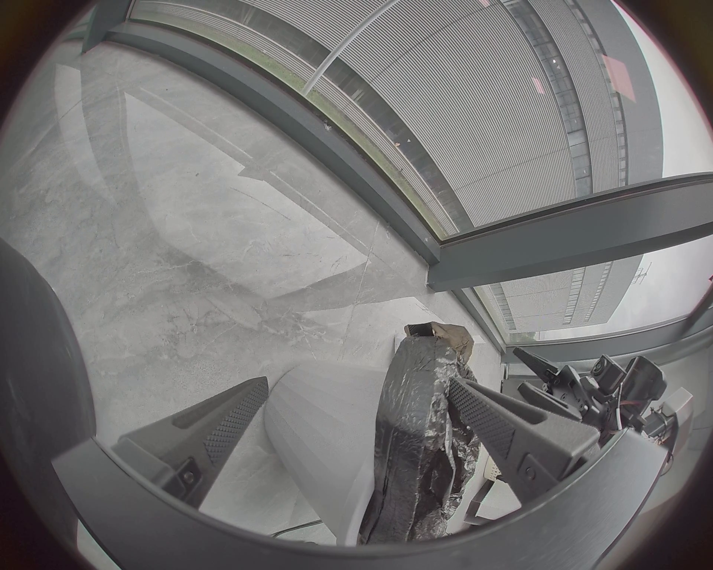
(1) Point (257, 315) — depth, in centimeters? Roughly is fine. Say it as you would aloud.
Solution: Twenty-seven centimetres
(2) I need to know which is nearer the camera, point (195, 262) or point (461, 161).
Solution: Point (195, 262)
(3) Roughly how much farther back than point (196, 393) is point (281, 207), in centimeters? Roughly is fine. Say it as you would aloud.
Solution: Thirteen centimetres
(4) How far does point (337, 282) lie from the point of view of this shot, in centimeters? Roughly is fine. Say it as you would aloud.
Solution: Thirty-nine centimetres
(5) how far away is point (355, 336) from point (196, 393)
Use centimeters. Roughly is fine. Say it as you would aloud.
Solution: Thirty centimetres
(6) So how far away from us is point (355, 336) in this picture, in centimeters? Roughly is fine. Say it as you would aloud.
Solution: Thirty-nine centimetres
